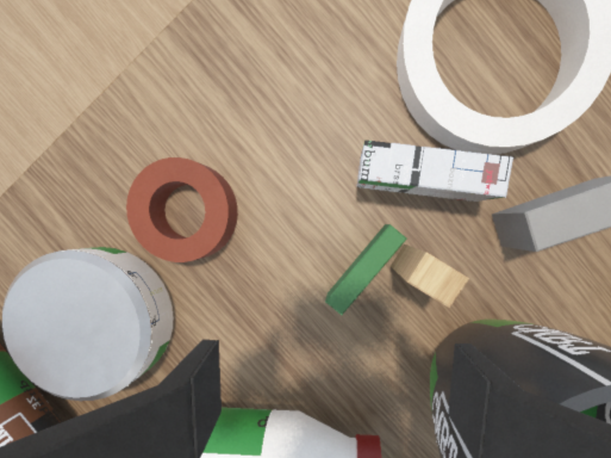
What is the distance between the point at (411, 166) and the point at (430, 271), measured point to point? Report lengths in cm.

5.1 centimetres

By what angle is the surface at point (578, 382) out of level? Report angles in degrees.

89 deg

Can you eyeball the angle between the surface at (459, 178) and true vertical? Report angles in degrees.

90 deg

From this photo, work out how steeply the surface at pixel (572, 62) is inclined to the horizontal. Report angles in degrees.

90 deg

